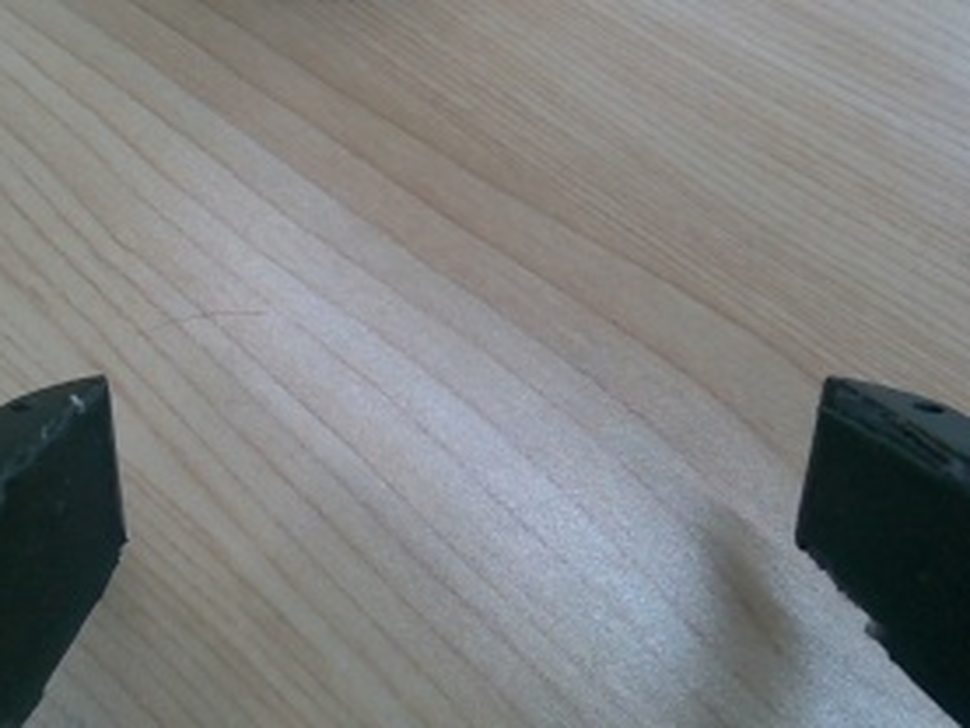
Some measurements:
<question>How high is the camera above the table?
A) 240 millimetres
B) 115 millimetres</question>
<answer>B) 115 millimetres</answer>
